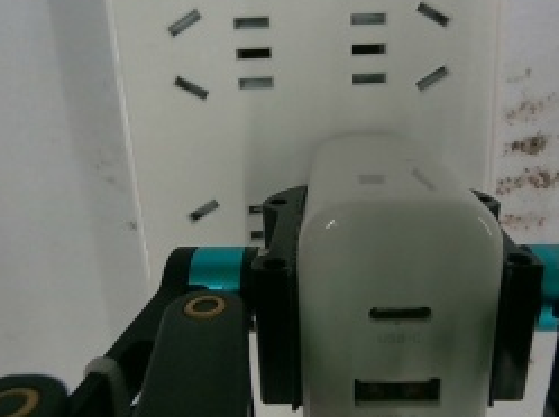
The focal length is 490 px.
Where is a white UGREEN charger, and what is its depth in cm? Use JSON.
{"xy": [400, 261], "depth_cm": 6.8}
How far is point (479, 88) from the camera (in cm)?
11.0
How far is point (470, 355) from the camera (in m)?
0.073
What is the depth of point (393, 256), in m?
0.068
